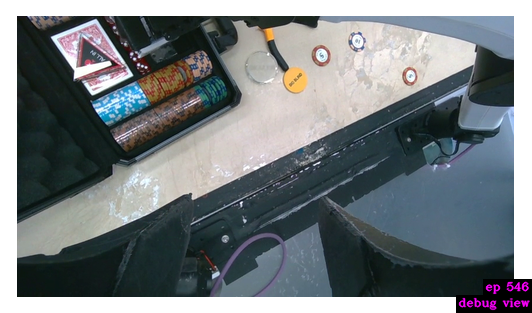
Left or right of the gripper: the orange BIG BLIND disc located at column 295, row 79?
Right
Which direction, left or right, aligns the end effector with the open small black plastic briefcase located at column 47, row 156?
Left
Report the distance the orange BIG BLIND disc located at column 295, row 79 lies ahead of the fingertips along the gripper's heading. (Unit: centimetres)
Roughly 35.0 cm
